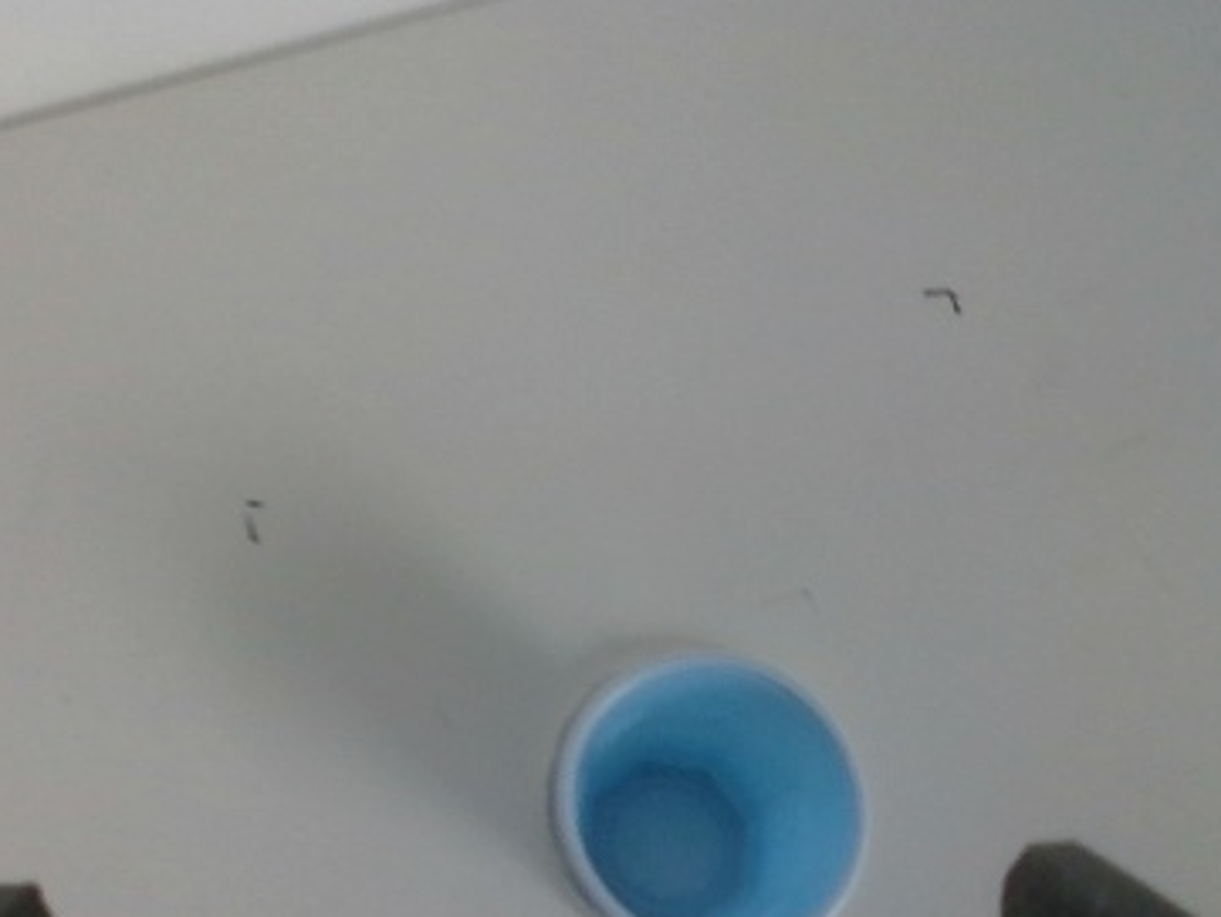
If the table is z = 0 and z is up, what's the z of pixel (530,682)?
0.0 in.
